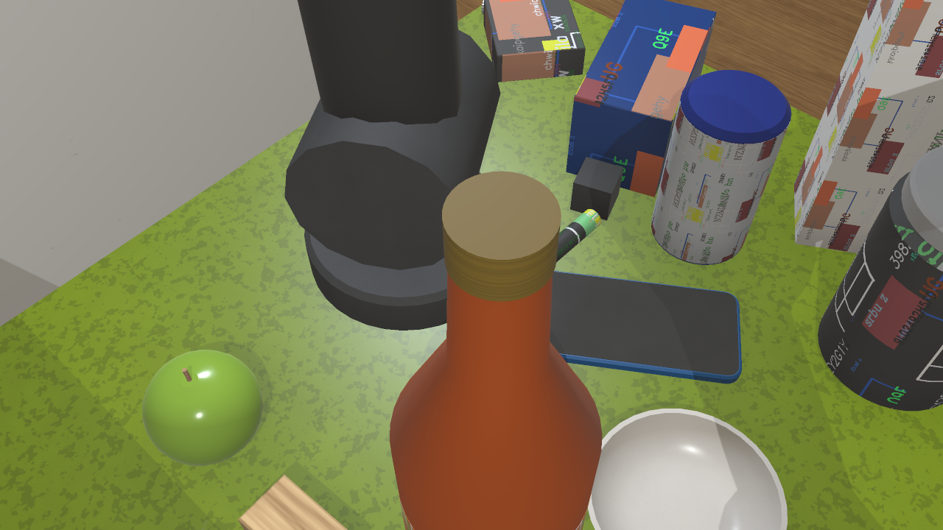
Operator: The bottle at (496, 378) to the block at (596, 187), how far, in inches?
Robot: 14.5in
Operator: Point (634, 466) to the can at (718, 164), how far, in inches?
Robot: 7.3in
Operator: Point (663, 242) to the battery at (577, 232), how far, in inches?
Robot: 2.4in
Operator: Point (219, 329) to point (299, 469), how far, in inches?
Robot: 4.7in
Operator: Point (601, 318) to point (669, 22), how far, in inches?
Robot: 9.6in
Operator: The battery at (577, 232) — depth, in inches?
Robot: 23.1in
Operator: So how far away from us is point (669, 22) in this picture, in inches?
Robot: 25.0in
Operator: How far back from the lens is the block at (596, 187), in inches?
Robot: 23.4in
